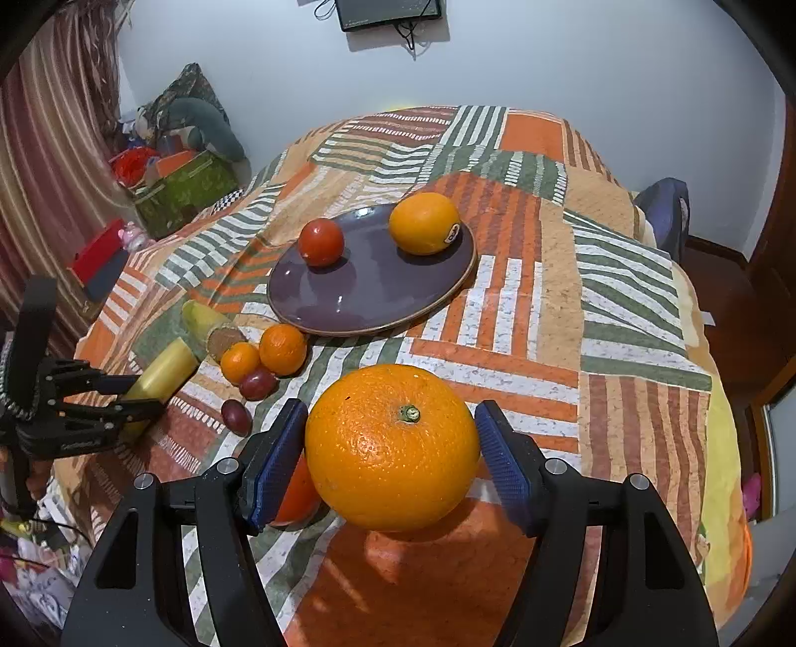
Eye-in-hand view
Which way should the green box seen at (178, 196) slide to reach the nearer side edge of the photo, right or left?
[A] right [B] left
Answer: [B] left
Using clock directions with 12 straight ahead, is the green box seen at (178, 196) nearer 3 o'clock or 9 o'clock for someone in front of the camera facing it?
[A] 9 o'clock [B] 3 o'clock
Answer: [B] 3 o'clock
